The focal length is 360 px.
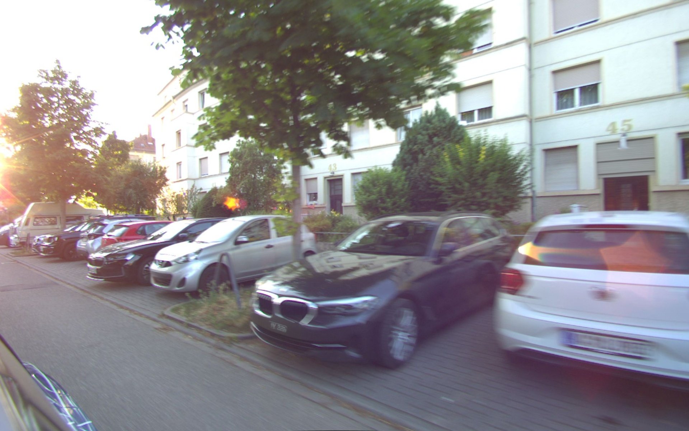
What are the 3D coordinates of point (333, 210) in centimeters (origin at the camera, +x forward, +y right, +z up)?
(2243, -37, 22)

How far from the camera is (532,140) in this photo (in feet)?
48.1

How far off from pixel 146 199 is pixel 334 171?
1887 cm

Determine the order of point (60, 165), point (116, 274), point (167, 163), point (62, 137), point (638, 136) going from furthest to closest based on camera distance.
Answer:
point (167, 163) → point (60, 165) → point (62, 137) → point (638, 136) → point (116, 274)

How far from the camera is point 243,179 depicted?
20585 mm

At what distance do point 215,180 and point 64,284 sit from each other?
22642 mm

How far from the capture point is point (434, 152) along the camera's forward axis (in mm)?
12201

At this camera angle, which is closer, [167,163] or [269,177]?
[269,177]

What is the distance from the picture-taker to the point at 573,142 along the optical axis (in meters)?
13.7

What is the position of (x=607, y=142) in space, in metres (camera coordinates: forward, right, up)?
(13.08, 9.78, 2.53)

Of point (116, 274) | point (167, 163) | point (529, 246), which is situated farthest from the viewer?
point (167, 163)

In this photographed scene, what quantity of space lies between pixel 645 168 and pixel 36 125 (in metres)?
25.2

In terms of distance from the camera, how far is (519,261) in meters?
3.69

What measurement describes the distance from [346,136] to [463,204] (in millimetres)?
5784

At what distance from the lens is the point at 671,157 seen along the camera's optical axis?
11.9 m

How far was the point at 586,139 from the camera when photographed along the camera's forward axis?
13.4 meters

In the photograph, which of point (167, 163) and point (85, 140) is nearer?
point (85, 140)

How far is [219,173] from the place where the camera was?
3058 centimetres

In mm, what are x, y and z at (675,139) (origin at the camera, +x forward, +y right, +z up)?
(11861, 11158, 2399)

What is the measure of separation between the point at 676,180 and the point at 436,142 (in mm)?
7908

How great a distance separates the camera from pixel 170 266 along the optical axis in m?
6.91

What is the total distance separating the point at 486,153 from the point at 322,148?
22.0ft

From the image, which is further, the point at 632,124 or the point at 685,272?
the point at 632,124
